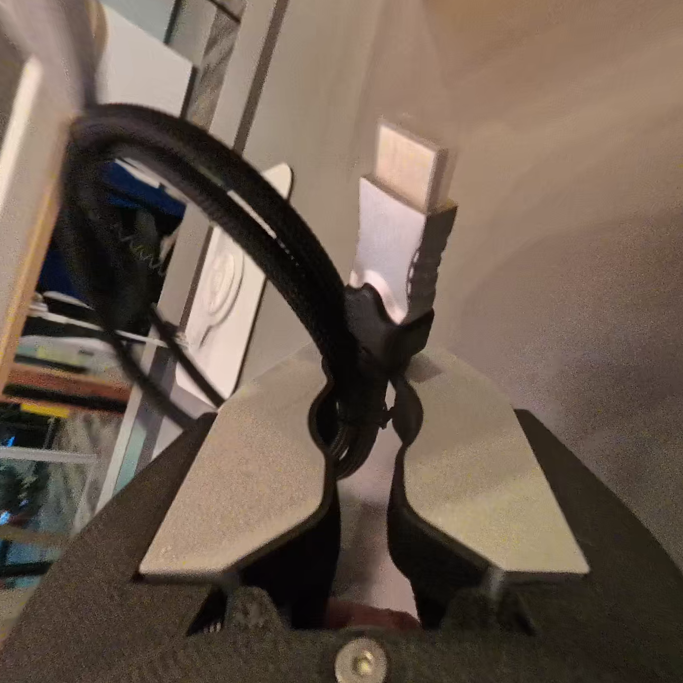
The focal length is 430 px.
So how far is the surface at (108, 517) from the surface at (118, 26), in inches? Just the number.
206.1

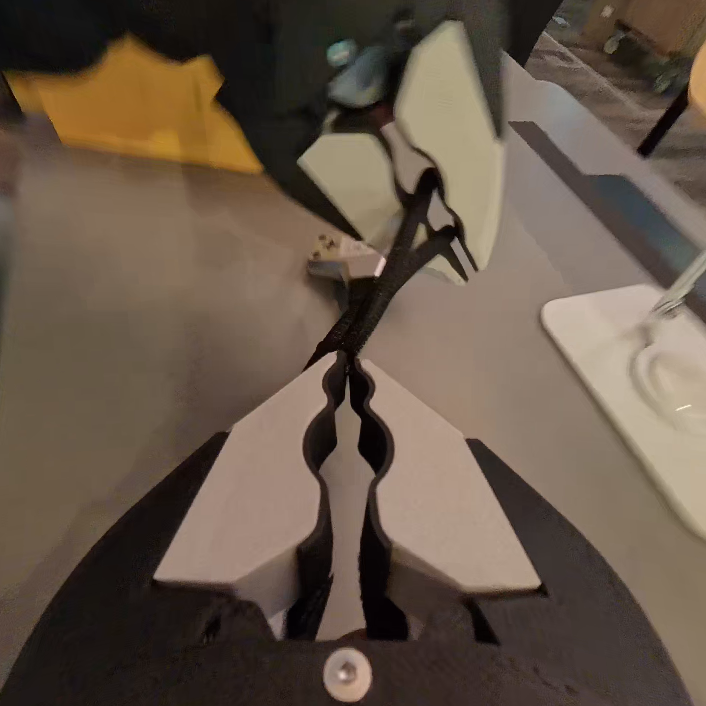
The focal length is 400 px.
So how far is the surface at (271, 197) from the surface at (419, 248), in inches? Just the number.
10.6

